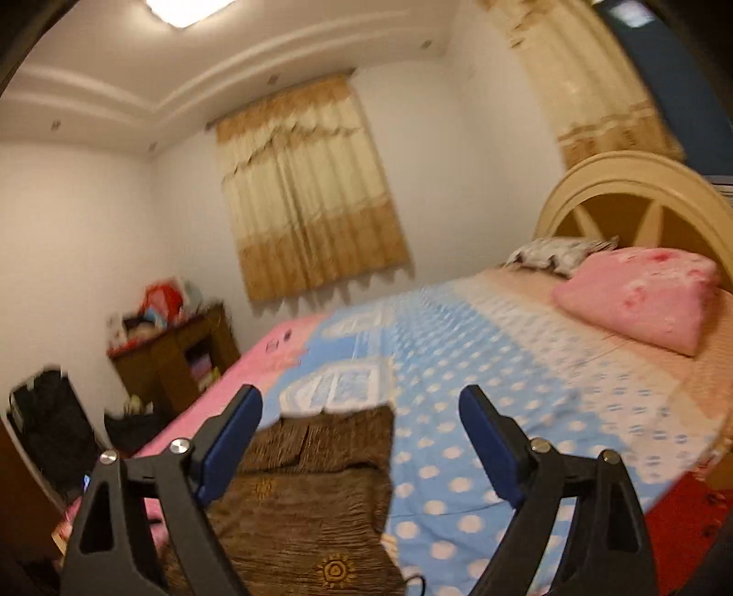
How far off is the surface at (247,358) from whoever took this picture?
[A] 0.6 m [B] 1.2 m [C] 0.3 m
B

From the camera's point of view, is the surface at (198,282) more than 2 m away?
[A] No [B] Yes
B

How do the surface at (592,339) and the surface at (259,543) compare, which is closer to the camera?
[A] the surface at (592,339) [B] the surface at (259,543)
B

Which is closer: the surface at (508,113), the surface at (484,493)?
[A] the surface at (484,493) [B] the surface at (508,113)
A

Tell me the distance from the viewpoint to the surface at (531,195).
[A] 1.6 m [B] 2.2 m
A

